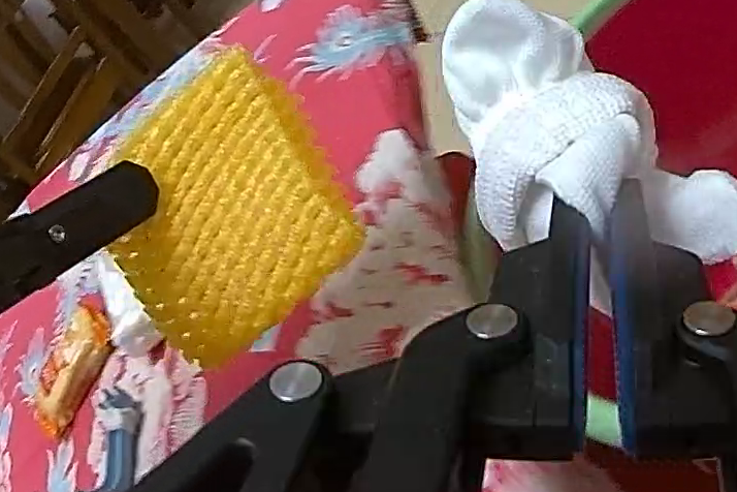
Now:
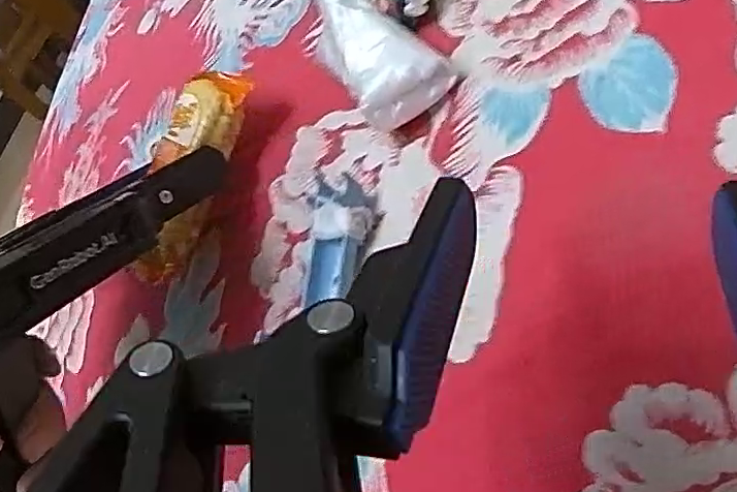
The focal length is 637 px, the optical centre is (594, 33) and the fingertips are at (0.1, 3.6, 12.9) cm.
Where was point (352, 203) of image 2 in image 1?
[122, 405]
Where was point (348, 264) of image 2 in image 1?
[125, 447]
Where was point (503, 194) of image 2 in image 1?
[198, 396]
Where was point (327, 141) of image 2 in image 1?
[119, 363]
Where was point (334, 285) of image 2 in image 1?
[119, 461]
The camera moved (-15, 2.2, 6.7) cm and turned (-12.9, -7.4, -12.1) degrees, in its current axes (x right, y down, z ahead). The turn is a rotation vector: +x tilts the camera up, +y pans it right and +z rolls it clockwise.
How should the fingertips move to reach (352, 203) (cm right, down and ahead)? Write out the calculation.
In image 1: (122, 405)
Lens distortion: too large to triangulate
Depth ≈ 20.6 cm
Right of the camera ≈ -8.5 cm
Down from the camera ≈ 5.9 cm
From the fingertips = (right, down, depth) − fingertips = (-8.5, 5.9, 20.6) − (0.1, 3.6, 12.9) = (-8.6, 2.3, 7.7) cm
Between the fingers? no
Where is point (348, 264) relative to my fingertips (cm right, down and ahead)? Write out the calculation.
In image 1: (125, 447)
Lens distortion: too large to triangulate
Depth ≈ 19.7 cm
Right of the camera ≈ -8.5 cm
Down from the camera ≈ 7.9 cm
From the fingertips = (right, down, depth) − fingertips = (-8.5, 7.9, 19.7) − (0.1, 3.6, 12.9) = (-8.6, 4.3, 6.8) cm
Between the fingers? no
